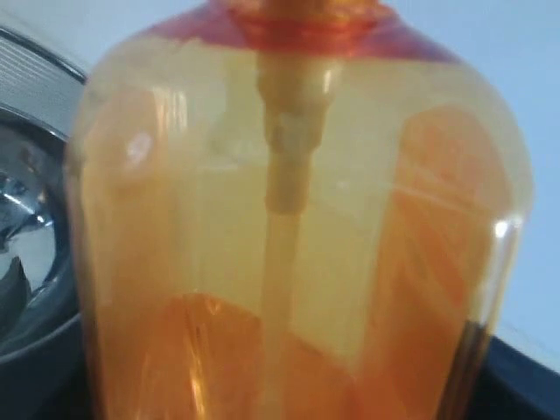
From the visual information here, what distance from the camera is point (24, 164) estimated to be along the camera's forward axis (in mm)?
237

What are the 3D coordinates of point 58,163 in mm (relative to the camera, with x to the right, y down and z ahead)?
(-123, -15, 243)

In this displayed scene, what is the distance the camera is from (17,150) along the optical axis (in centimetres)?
23.9

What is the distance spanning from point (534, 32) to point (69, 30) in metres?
0.425

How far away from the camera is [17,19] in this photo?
1.395 ft

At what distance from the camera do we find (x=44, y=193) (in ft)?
0.770

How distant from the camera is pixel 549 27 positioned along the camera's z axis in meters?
0.359

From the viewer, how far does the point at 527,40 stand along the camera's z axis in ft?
1.200

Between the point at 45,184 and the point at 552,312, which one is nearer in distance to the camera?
the point at 45,184

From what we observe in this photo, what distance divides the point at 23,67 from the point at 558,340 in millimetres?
575

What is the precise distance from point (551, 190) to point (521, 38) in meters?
0.145

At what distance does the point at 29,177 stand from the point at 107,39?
242 millimetres

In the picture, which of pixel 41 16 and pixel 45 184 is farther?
pixel 41 16

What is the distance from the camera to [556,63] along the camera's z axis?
369 mm

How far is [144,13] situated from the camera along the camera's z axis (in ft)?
1.359

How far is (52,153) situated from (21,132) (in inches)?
0.75

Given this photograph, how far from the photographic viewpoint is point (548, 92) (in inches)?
14.87

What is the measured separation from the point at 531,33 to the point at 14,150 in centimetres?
39.2

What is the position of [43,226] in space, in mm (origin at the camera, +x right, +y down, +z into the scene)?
(-123, 19, 227)

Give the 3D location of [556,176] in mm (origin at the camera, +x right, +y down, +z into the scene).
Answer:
(259, -13, 405)
